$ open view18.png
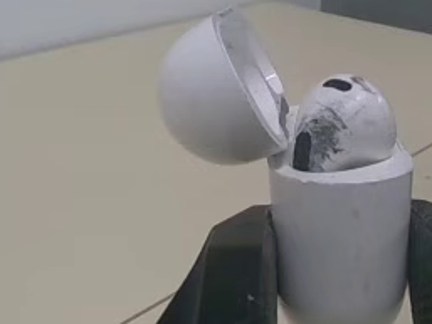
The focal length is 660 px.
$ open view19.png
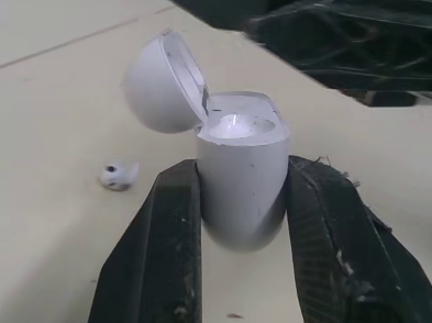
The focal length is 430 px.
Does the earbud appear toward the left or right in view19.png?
Left.
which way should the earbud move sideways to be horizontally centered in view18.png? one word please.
Left.
